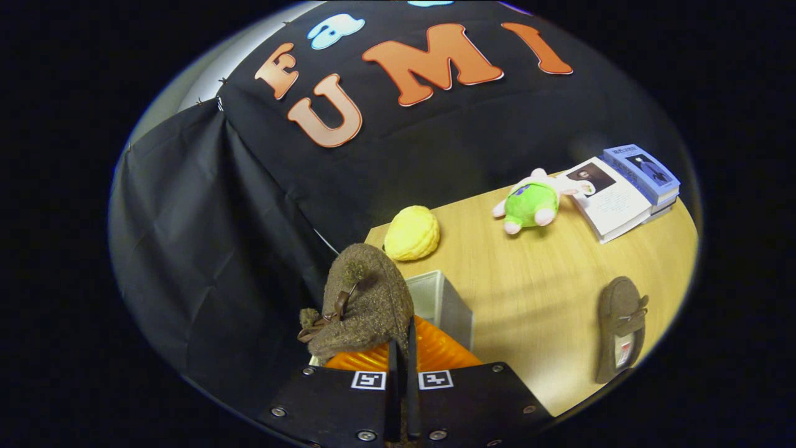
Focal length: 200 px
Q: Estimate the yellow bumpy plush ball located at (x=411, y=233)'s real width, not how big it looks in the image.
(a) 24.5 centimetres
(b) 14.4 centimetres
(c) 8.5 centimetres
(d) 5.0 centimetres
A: (b)
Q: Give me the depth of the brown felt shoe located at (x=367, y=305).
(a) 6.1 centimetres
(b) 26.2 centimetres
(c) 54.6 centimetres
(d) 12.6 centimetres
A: (d)
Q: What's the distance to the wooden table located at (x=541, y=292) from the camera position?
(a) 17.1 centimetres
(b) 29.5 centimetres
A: (b)
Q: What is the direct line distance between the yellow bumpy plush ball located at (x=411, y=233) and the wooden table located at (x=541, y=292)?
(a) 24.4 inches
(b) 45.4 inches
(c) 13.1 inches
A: (c)
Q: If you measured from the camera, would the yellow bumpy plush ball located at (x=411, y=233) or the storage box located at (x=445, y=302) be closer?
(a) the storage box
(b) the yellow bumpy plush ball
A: (a)
